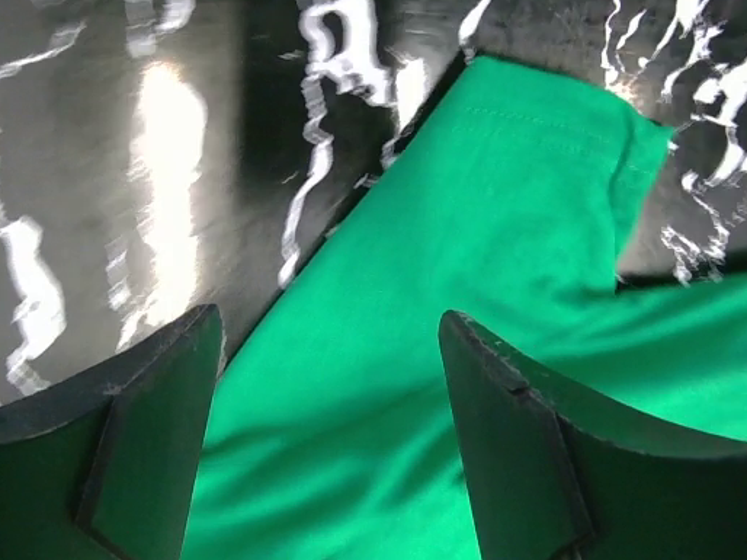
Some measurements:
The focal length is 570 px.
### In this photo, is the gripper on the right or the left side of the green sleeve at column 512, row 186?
Left

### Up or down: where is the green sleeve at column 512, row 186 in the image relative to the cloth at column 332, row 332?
Up

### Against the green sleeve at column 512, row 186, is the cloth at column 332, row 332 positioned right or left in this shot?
Left

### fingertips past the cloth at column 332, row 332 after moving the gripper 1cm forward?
No

